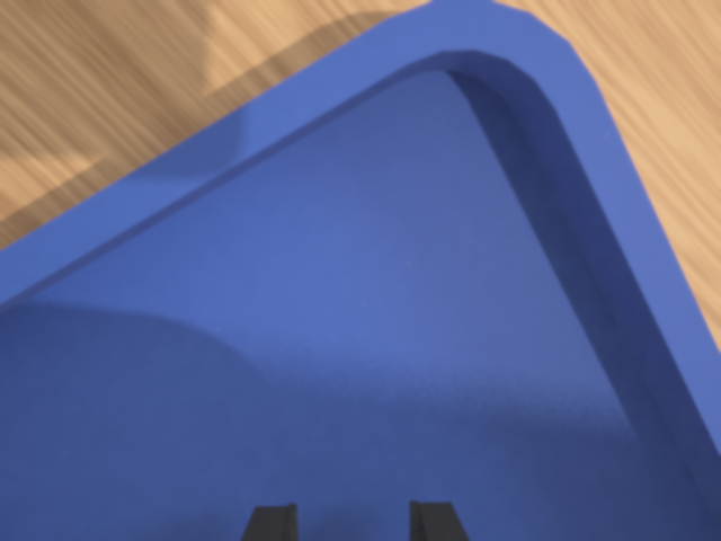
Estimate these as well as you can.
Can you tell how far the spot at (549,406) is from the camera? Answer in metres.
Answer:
~0.127 metres
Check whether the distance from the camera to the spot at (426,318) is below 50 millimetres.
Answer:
no
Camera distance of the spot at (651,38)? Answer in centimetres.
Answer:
~11.4 centimetres
